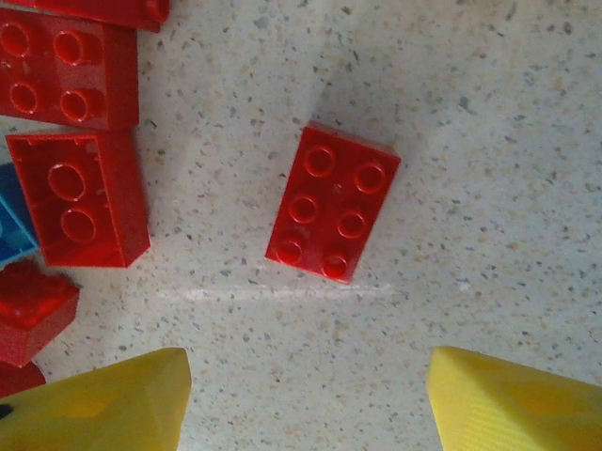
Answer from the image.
Measured end to end, the red six-stud brick located at (332, 204) is approximately 4.7 centimetres.
The width of the red six-stud brick located at (332, 204) is 3.1 centimetres.
